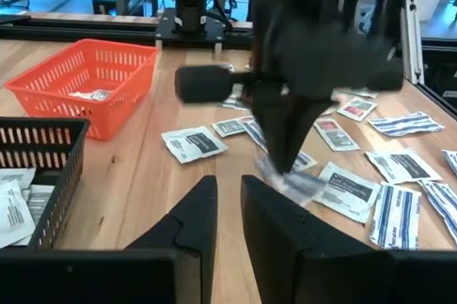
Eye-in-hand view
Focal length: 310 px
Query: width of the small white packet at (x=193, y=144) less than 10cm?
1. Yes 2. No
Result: 1
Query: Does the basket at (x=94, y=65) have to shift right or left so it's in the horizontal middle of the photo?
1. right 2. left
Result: 1
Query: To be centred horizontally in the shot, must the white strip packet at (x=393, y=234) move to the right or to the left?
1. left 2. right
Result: 1
